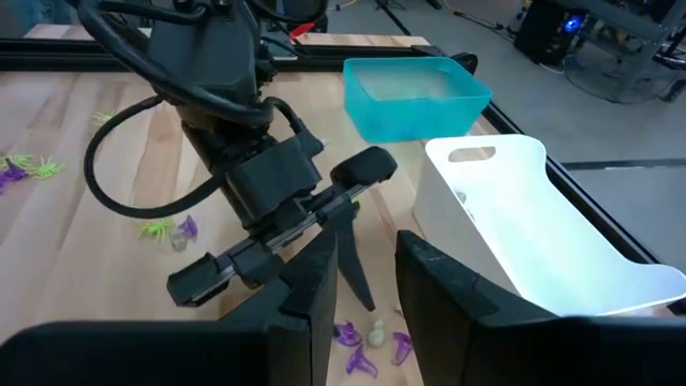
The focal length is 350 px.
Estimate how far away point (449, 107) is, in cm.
46.1
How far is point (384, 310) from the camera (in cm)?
29.0
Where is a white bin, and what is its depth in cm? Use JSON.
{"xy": [516, 232], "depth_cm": 37.1}
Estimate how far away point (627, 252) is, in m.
0.355
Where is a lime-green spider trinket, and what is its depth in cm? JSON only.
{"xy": [155, 228], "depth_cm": 32.2}
